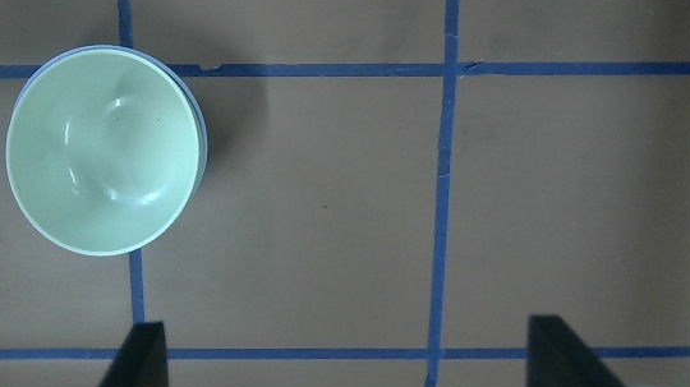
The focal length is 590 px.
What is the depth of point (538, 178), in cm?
46.3
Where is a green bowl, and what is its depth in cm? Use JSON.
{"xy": [107, 143], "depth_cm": 44.9}
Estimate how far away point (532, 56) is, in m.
0.445
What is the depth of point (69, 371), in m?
0.496
